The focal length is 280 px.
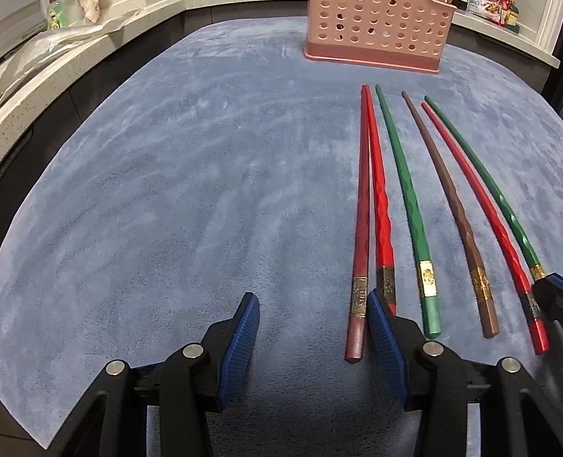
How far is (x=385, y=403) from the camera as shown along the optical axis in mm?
96

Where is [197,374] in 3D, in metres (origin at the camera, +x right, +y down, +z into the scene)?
(-0.026, 0.044, 0.072)

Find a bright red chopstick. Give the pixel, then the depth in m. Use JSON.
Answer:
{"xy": [380, 203], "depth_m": 0.154}

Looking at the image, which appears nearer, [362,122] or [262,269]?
[262,269]

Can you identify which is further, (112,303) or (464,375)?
(112,303)

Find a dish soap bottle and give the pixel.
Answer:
(55, 12)

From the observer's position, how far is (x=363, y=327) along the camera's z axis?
114 millimetres

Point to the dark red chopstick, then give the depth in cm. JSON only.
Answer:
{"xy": [361, 225], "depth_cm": 14.6}

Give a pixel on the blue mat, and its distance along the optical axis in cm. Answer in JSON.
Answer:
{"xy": [175, 158], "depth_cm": 18.7}

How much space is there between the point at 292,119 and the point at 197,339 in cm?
17.2

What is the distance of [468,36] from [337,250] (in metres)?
0.929

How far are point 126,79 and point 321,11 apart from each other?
44.5cm

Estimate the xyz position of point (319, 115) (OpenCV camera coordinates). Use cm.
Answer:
(3.0, -9.3, 21.2)

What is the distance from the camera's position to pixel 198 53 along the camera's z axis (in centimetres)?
32.8

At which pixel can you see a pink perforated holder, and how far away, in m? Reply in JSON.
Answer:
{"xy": [377, 10], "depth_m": 0.230}

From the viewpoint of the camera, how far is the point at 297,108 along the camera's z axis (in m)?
0.219

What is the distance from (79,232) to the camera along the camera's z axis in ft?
0.504

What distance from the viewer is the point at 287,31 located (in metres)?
0.382

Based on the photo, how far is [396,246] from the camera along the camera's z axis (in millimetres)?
140

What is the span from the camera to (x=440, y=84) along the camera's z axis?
0.878ft

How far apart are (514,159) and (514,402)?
0.797 ft

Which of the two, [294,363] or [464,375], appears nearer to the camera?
[464,375]
